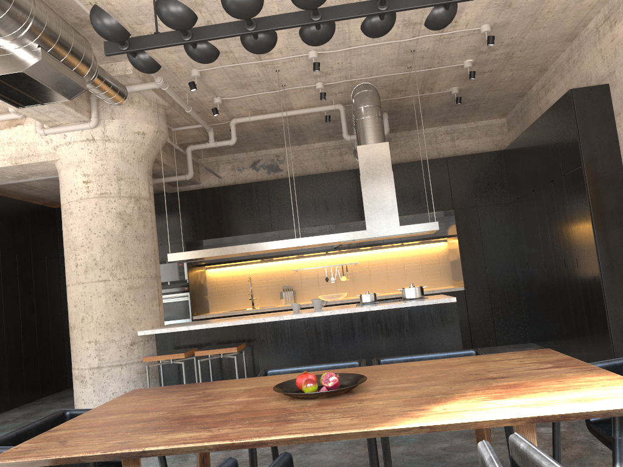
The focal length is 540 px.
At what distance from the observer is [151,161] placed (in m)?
6.73

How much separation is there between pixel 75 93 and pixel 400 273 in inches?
250

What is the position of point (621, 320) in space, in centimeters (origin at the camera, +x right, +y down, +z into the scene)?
(318, 89, 553)

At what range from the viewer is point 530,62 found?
703 centimetres

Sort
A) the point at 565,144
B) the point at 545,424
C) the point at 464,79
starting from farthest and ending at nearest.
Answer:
the point at 464,79 → the point at 565,144 → the point at 545,424

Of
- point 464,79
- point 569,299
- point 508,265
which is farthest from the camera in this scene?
point 508,265

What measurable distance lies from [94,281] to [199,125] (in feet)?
8.56

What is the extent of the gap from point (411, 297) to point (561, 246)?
204 centimetres

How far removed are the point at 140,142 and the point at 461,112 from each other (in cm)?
526

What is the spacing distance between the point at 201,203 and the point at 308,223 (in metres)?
1.80

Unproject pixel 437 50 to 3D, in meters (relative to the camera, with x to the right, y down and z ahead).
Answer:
(1.46, -2.14, 6.28)

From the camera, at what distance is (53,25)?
4034 millimetres

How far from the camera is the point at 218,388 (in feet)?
9.54

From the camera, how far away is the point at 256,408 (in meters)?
2.31

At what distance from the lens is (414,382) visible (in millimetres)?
2487

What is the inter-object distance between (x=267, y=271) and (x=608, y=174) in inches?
227

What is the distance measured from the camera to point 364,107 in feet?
20.6

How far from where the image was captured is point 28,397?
7852mm

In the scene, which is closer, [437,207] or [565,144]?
[565,144]

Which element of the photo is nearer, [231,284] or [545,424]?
[545,424]

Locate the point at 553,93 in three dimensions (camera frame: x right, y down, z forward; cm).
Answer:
(326, -188, 726)

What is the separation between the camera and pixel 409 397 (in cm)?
218

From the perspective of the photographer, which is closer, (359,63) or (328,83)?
(359,63)
